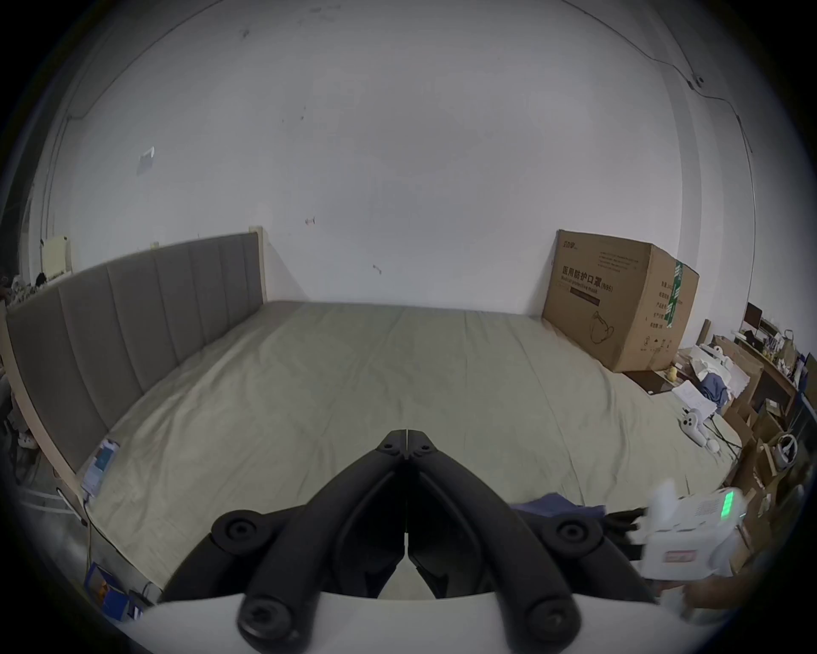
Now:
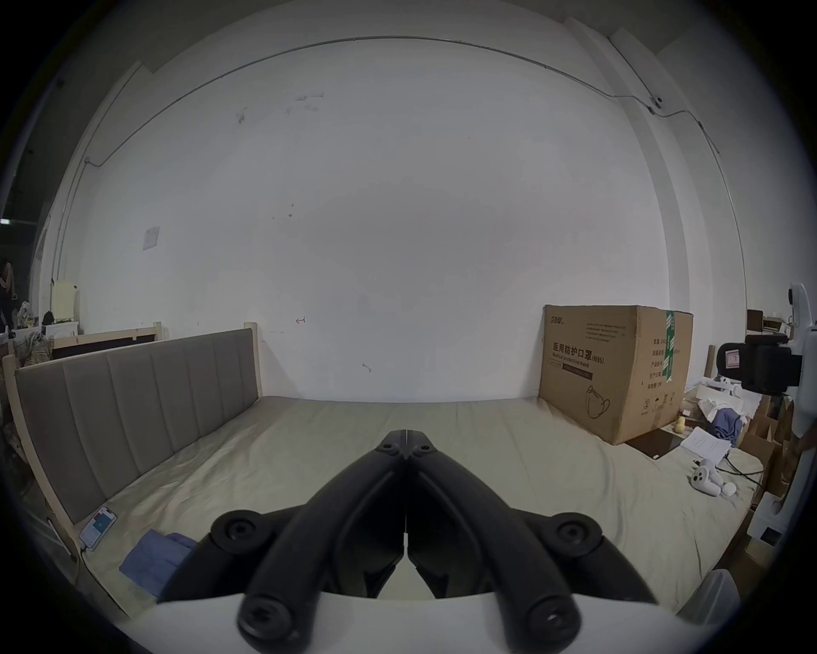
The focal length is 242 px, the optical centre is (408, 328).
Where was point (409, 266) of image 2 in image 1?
[427, 170]
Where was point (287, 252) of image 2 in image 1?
[297, 152]
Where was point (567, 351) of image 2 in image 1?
[576, 276]
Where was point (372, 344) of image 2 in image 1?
[384, 245]
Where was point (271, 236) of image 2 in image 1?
[280, 138]
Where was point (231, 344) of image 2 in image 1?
[237, 246]
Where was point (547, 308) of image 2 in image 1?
[560, 232]
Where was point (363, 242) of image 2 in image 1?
[381, 142]
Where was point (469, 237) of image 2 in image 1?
[492, 149]
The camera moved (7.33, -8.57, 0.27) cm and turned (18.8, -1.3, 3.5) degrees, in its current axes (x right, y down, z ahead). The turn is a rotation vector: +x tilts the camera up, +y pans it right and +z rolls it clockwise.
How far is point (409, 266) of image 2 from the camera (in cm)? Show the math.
In image 1: (427, 170)
Lens distortion: too large to triangulate
Depth by eye ≈ 112.9 cm
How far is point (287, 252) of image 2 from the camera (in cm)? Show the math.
In image 1: (297, 152)
Lens distortion: too large to triangulate
Depth by eye ≈ 109.4 cm
